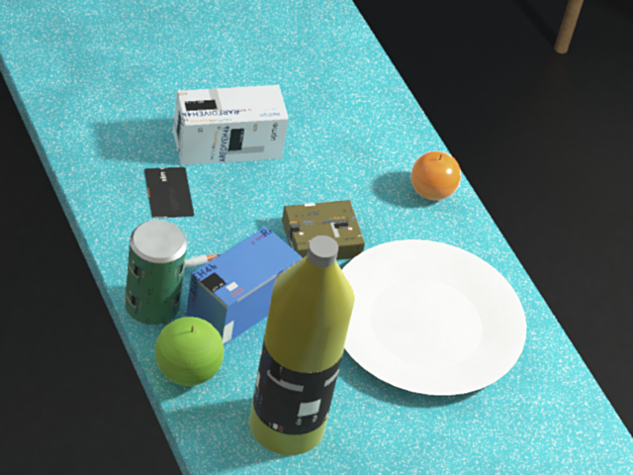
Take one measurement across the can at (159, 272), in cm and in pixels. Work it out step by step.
Real size ~ 6.3 cm
Endpoints: (128, 270), (182, 275)
Size in pixels = sqrt((182 - 128)**2 + (275 - 270)**2) = 54 px
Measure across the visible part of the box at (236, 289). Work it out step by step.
Real size ~ 14.1 cm
Endpoints: (196, 317), (294, 250)
Size in pixels = sqrt((294 - 196)**2 + (317 - 250)**2) = 119 px
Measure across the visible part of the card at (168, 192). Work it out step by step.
Real size ~ 5.4 cm
Endpoints: (148, 196), (189, 189)
Size in pixels = sqrt((189 - 148)**2 + (196 - 189)**2) = 42 px
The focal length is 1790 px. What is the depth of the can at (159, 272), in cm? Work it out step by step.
Depth = focal length * real size / size in pixels = 1790 * 6.3 / 54 = 208.8 cm
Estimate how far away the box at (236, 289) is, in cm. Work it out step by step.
Depth = focal length * real size / size in pixels = 1790 * 14.1 / 119 = 212.1 cm
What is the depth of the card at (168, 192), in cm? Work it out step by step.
Depth = focal length * real size / size in pixels = 1790 * 5.4 / 42 = 230.1 cm
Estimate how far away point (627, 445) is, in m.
2.104
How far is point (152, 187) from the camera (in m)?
2.275
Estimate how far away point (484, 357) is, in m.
2.151
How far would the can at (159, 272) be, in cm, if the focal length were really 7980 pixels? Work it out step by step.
Depth = focal length * real size / size in pixels = 7980 * 6.3 / 54 = 931.0 cm
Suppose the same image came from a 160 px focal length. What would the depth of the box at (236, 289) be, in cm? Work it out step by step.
Depth = focal length * real size / size in pixels = 160 * 14.1 / 119 = 19.0 cm
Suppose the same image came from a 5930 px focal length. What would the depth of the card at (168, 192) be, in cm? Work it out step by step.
Depth = focal length * real size / size in pixels = 5930 * 5.4 / 42 = 762.4 cm
